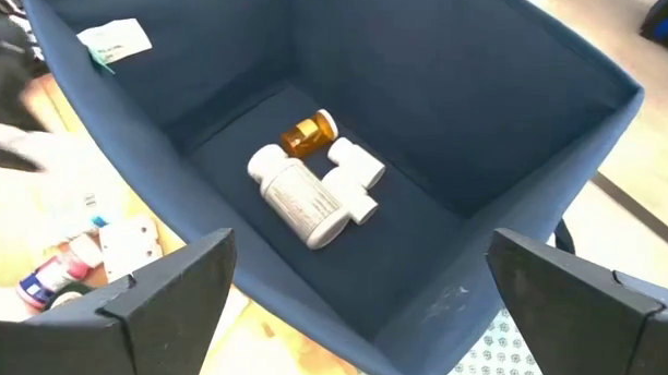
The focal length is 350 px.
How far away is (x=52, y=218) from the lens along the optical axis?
0.44 meters

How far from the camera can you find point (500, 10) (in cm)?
30.1

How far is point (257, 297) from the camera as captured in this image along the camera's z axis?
0.17 m

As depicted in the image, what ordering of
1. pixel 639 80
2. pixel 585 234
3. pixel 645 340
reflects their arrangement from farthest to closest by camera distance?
pixel 639 80 > pixel 585 234 > pixel 645 340

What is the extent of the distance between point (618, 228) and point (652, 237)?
0.431 feet

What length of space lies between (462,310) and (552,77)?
0.683 ft

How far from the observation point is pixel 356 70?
0.47 metres

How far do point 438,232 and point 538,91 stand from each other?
0.21 meters

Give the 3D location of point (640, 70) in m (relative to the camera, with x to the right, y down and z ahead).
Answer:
(1.624, -0.622, 1.846)

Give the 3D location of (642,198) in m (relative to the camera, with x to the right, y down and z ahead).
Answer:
(1.292, 0.048, 1.458)

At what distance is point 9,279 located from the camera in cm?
40.6

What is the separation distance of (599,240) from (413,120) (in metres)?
1.33

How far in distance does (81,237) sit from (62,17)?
23.6 cm

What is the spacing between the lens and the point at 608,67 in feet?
0.82

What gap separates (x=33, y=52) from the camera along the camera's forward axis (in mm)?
519

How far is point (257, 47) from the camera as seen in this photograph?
17.36 inches

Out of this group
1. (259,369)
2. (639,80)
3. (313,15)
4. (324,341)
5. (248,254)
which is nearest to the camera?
(324,341)

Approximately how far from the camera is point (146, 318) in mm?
64

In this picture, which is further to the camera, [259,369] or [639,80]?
[639,80]

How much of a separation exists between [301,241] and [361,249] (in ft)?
0.25

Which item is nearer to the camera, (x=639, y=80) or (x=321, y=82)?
(x=321, y=82)

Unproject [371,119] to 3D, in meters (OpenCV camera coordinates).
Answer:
(0.052, -0.094, 0.490)

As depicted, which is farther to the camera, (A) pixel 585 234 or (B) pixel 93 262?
(A) pixel 585 234
